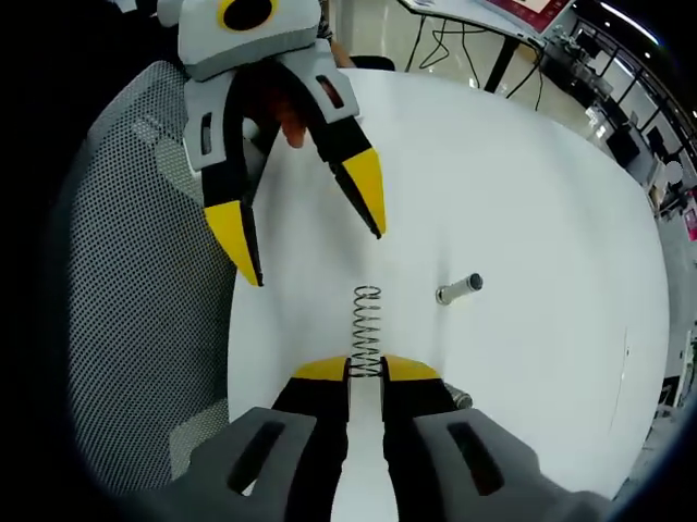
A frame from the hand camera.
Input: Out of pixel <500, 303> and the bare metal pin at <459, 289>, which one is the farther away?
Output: pixel <500, 303>
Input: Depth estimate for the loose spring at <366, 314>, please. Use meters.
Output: 0.182 meters
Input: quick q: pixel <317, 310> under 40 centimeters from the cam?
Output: yes
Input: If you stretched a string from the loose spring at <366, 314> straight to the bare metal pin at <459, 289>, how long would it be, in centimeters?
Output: 7.5 centimeters
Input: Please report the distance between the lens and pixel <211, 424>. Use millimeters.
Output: 152 millimeters
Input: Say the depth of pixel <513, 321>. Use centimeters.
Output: 17.9 centimeters
